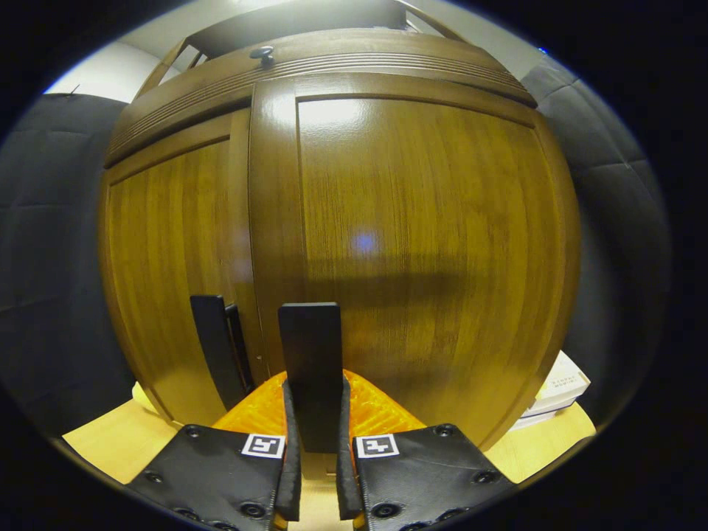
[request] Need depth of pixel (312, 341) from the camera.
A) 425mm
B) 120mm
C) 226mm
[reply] B) 120mm
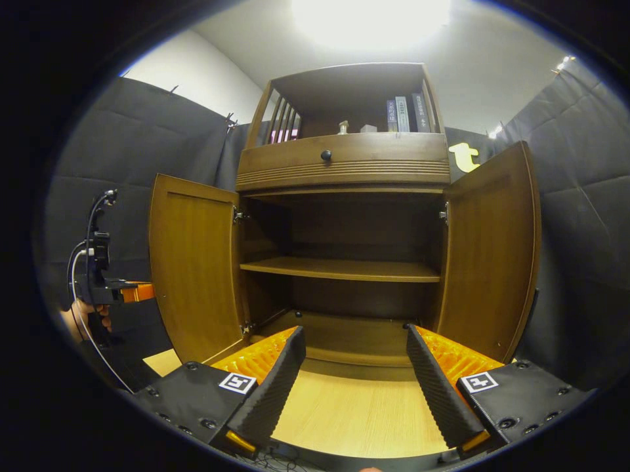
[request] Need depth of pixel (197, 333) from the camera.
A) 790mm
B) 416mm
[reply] B) 416mm
